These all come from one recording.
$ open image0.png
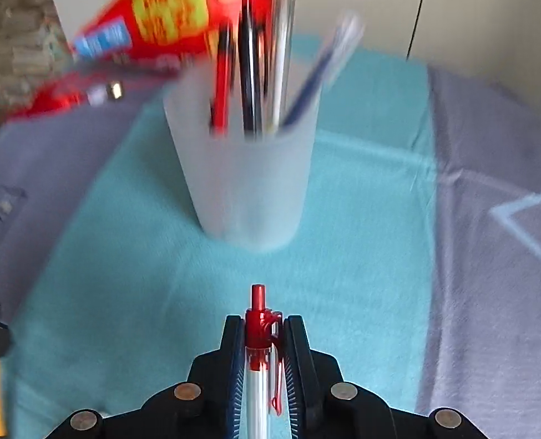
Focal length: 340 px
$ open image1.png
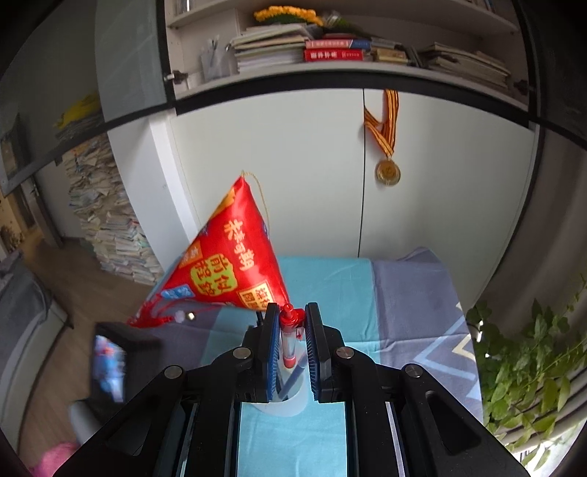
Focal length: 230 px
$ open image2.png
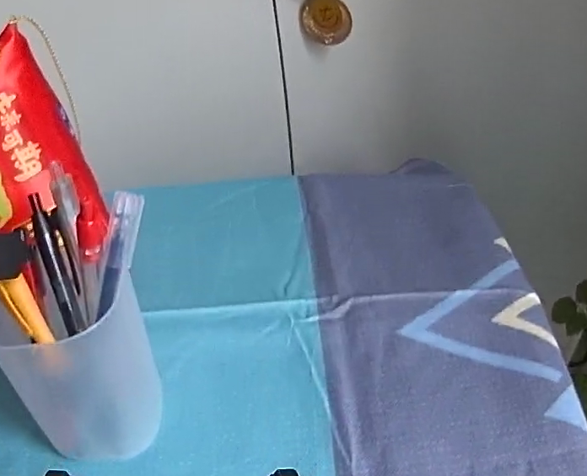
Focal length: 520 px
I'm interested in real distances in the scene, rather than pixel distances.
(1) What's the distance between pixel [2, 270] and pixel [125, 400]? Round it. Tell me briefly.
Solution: Just about 9 cm.
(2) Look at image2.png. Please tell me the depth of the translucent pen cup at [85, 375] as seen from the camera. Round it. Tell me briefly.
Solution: About 20 cm.
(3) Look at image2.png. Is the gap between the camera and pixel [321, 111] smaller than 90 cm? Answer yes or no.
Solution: Yes.
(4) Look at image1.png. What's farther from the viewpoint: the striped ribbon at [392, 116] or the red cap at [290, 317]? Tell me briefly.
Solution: Looks like the striped ribbon.
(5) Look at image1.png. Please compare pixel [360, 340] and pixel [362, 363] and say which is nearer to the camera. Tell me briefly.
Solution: Closer: pixel [362, 363]
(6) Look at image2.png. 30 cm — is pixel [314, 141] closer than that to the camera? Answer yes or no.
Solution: No.
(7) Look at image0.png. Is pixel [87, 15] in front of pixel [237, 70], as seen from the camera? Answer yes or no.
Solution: No.
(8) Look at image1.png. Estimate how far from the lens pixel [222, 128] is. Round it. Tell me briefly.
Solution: The depth is 50 cm.
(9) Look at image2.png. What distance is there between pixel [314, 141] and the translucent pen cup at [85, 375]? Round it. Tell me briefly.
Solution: Roughly 53 cm in a straight line.
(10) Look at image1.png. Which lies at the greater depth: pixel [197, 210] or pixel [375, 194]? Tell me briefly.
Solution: Pixel [197, 210] is more distant.
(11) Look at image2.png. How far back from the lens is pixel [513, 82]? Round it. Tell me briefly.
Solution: Roughly 63 cm.
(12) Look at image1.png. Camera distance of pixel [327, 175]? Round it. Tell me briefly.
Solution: Approximately 54 cm.
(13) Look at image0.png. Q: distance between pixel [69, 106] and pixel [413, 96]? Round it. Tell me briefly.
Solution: 35 cm or so.
